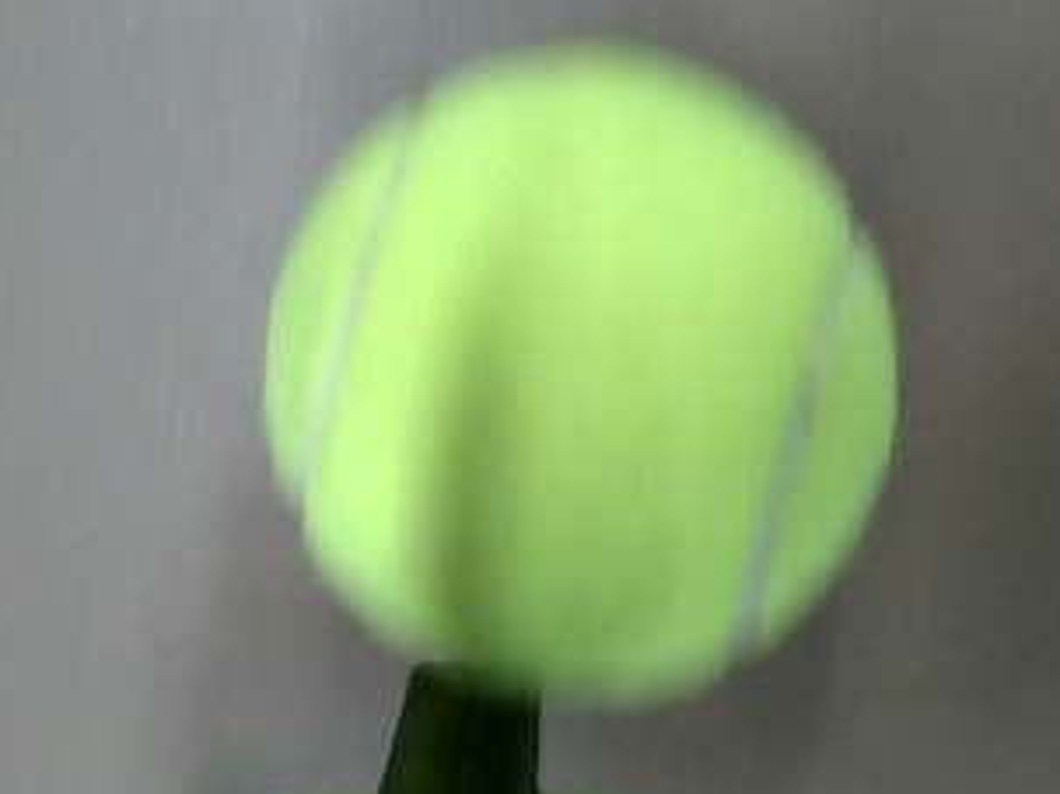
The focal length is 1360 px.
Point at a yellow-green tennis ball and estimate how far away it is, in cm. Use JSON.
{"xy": [582, 344], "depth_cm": 12.9}
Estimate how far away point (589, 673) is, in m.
0.130
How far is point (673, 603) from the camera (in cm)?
13.0
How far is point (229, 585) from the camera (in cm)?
17.8
